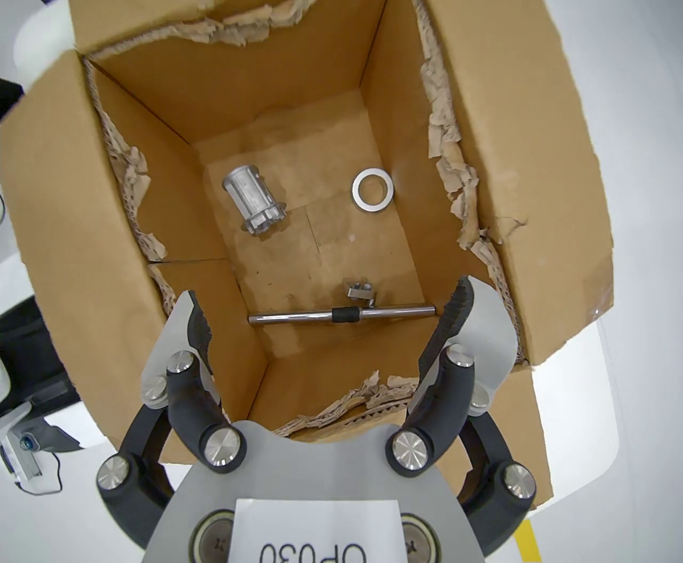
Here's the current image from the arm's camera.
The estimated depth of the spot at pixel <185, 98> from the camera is 230 millimetres.
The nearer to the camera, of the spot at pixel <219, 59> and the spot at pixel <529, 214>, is the spot at pixel <529, 214>.
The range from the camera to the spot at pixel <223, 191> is 319 millimetres.
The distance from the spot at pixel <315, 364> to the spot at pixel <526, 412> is 202 millimetres.
